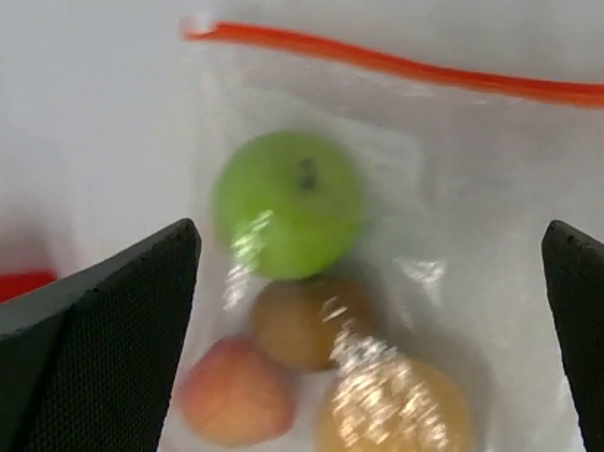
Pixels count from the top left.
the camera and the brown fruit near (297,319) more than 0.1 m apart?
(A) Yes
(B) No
A
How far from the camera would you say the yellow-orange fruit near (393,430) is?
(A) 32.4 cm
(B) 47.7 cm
A
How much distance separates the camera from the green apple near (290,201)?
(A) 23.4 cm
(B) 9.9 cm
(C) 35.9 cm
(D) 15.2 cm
C
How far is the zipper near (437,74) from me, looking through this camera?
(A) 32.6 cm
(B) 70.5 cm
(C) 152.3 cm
A
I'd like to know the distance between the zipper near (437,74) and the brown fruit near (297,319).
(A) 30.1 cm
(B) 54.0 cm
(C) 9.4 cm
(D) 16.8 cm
D
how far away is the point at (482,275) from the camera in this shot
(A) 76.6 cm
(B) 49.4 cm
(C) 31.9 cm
C
